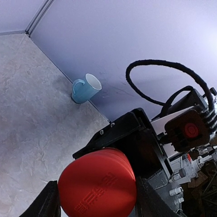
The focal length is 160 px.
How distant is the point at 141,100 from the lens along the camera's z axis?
0.74 meters

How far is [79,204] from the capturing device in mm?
83

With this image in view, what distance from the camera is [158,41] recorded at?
610 millimetres

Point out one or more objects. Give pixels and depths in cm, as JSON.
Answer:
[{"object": "blue mug", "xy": [85, 88], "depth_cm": 58.4}]

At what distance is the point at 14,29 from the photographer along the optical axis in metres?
0.62

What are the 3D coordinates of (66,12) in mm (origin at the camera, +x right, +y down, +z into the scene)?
(-194, -459, 652)

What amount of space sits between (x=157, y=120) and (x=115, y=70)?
551mm

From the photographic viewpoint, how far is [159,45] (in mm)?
614

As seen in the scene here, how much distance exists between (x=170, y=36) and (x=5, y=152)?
27.65 inches

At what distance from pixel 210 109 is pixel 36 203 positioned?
0.15 metres

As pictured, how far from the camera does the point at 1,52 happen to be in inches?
18.75

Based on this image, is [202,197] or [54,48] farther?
[202,197]

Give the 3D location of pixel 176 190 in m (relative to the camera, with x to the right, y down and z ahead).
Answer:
(0.377, 0.446, 0.742)

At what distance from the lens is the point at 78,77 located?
2.532ft

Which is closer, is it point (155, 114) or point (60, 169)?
point (60, 169)

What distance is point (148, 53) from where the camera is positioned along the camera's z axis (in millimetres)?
643

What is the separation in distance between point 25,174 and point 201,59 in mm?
750

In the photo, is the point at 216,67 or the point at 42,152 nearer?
the point at 42,152
